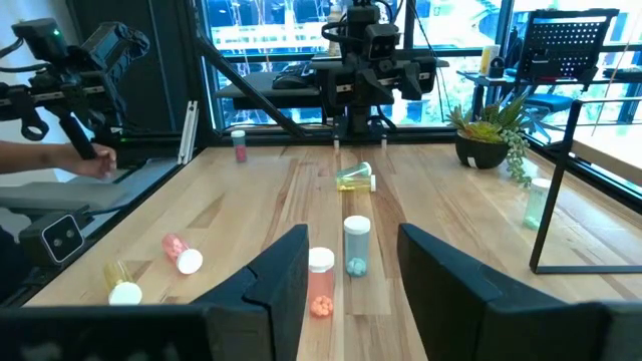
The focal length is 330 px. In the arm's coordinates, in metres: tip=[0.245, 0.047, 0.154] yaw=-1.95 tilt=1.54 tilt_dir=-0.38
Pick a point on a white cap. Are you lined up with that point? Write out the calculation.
White cap: pixel (191, 257)
Going straight down, the gripper lands: below the picture
Gap right in the picture ≈ -0.165 m
Gap up in the picture ≈ 0.203 m
Picture right, in the arm's axes = (cos(yaw), sin(yaw)) = (cos(-1.95), sin(-1.95)) = (-0.370, -0.929)
Picture up, in the arm's axes = (-sin(yaw), cos(yaw)) = (0.929, -0.370)
Move = gap right * picture right + gap up * picture up = -0.165 * (-0.370, -0.929) + 0.203 * (0.929, -0.370) = (0.250, 0.078) m
New position = tip + move = (0.245, 0.047) + (0.250, 0.078) = (0.495, 0.125) m
Length of the move = sqrt(0.250^2 + 0.078^2) = 0.262 m
Lined up (within 0.02 m)? 0.262 >= 0.02, so no
